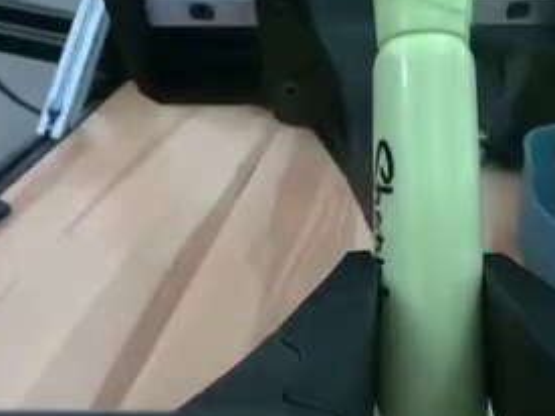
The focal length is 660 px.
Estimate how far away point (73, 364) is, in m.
0.314
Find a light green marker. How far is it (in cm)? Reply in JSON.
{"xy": [424, 140], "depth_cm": 9.8}
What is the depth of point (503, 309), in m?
0.088
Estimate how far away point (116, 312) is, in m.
0.346
